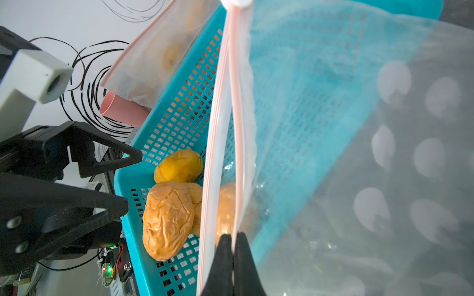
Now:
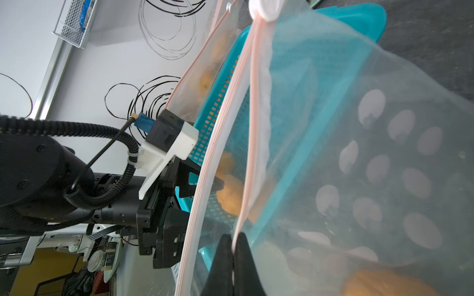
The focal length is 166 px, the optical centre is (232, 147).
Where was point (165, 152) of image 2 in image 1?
moved
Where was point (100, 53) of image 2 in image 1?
out of view
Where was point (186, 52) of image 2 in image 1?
[150, 17]
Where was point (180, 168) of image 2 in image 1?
moved
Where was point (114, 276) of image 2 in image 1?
[33, 290]
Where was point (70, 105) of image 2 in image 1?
out of view
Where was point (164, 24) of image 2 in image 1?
out of view
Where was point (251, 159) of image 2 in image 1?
moved
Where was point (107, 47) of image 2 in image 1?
out of view
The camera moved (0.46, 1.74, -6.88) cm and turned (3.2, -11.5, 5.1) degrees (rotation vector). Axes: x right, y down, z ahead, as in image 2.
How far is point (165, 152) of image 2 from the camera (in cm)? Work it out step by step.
In image 1: it moved, so can't triangulate
Depth ≈ 17.1 cm
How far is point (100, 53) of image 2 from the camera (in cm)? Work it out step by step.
In image 1: out of view, so can't triangulate
Depth ≈ 51.0 cm
